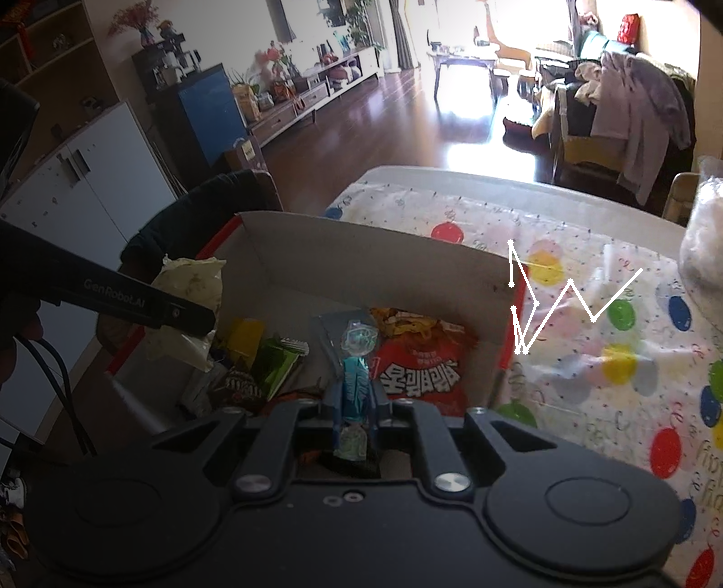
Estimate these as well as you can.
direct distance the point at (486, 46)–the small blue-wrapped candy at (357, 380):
4039 mm.
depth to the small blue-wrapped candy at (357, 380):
125 mm.
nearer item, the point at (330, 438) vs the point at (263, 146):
The point at (330, 438).
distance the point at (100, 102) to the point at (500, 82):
3677 mm.
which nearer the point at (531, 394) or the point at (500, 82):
The point at (531, 394).
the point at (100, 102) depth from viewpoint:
1244 mm.
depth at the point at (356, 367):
129 mm.
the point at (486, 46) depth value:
2607 mm.
